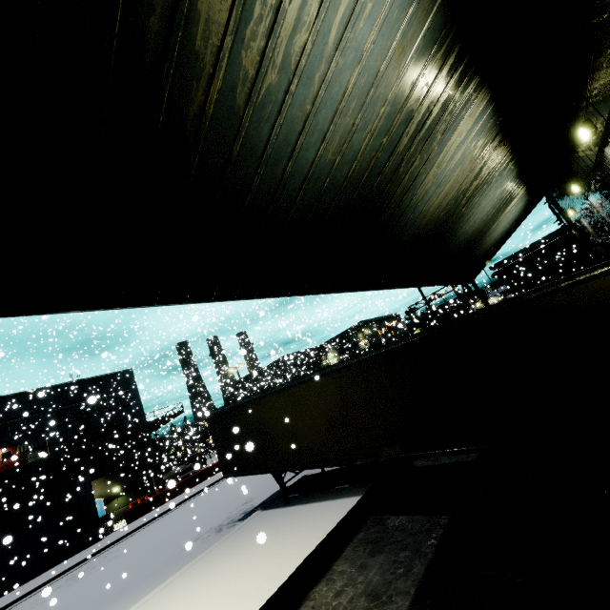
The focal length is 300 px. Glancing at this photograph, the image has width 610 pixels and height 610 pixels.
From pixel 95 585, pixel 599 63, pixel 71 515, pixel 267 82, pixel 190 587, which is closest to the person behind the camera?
pixel 267 82

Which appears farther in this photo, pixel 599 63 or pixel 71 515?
pixel 71 515

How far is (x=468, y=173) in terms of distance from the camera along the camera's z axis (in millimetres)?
8836

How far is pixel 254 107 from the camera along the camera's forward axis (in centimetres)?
361

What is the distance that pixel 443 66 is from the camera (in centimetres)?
527

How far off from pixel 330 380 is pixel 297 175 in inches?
245

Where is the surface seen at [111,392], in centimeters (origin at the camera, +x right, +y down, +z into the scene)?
(-2230, 1003, 3506)

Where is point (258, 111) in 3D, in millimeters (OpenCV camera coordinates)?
(-558, -2340, 3680)

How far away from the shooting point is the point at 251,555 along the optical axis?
8.20 m

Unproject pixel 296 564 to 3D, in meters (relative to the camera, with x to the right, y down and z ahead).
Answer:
(-0.18, 5.65, 6.63)

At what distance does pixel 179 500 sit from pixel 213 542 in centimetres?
1560

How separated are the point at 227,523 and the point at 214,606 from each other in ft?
24.2

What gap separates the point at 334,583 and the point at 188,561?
7.16 meters

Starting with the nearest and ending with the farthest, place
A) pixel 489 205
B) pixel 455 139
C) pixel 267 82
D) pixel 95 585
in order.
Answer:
pixel 267 82 < pixel 455 139 < pixel 489 205 < pixel 95 585

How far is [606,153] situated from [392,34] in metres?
5.61

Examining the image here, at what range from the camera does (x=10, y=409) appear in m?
29.0

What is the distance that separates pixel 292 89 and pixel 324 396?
7822 millimetres

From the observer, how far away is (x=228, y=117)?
11.5ft

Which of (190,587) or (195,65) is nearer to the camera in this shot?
(195,65)

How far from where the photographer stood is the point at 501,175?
10789 mm

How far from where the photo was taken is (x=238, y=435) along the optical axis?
483 inches

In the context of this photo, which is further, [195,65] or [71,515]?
[71,515]

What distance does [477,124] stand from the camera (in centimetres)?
734
